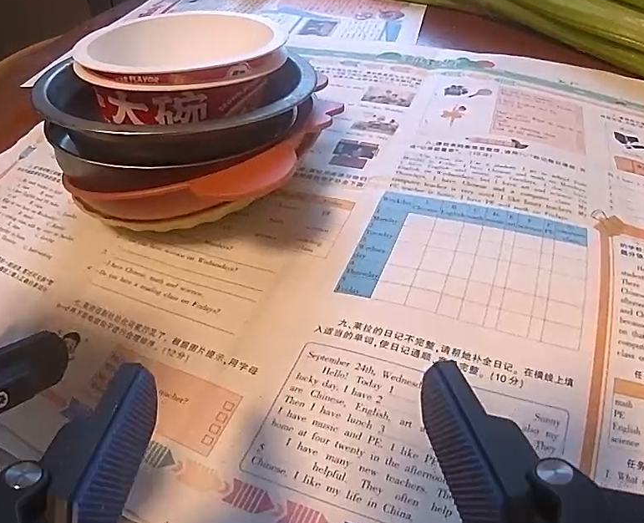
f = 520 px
From point x=388, y=356, how far is the orange plate at pixel x=214, y=188? No need to be exact. -> 0.09 m
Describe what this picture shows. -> A gripper's two dark fingers reach over a table covered with printed Chinese and English worksheets, with a stack of bowls and plates at the upper left and some green stalks at the upper right.
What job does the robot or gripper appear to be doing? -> Probably stacking or unstacking dishes
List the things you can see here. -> Stacked bowls and plates, printed worksheets, green stalks, gripper fingers, table
Camera-to-orange plate at pixel x=214, y=188 range? No need to be exact. -> 0.20 m
Is point x=388, y=356 nearer to the point the photo was taken from than point x=209, y=2? -> yes
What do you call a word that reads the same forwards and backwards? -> A palindrome
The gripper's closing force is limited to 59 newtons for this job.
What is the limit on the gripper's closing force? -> The closing force is limited to 59 newtons.
